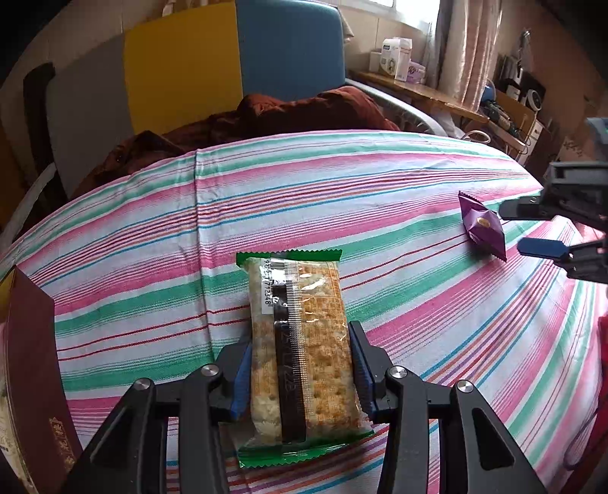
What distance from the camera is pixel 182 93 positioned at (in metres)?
0.505

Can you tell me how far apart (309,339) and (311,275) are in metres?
0.034

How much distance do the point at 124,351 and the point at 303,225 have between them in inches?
6.07

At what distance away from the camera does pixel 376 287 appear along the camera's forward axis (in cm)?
14.5

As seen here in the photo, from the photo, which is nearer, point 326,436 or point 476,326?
point 326,436

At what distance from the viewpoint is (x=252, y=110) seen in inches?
17.51

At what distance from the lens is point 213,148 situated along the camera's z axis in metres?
0.250

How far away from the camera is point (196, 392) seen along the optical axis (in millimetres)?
63

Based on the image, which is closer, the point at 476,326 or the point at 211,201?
the point at 476,326

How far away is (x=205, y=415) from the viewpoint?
0.054 m

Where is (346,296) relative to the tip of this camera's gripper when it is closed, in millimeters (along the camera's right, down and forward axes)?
(27, -16, 10)

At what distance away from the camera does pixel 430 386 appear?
0.071 meters

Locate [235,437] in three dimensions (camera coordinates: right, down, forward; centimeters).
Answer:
(-3.2, 8.0, 8.5)

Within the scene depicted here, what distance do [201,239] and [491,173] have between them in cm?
45.5

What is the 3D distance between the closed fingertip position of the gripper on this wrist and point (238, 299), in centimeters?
4.1

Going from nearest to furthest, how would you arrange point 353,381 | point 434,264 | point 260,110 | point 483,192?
point 353,381
point 434,264
point 483,192
point 260,110

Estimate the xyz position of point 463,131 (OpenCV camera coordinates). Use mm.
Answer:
(788, -660, 797)

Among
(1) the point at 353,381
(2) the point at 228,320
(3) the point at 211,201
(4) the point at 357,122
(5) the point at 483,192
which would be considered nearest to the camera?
(1) the point at 353,381

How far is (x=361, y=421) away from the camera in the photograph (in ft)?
0.266

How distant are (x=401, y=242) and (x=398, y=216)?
3.1cm

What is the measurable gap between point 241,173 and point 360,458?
0.800 ft

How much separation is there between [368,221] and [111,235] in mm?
230

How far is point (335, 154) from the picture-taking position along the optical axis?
0.809 ft

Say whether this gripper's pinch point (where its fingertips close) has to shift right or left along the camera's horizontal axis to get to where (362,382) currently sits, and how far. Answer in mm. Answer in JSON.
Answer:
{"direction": "right", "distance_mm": 23}

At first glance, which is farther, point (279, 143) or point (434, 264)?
point (279, 143)

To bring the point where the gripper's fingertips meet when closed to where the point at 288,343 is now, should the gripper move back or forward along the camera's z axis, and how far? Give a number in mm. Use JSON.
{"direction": "back", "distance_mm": 33}

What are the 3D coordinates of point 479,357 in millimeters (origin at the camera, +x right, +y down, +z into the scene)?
(119, 61, 115)
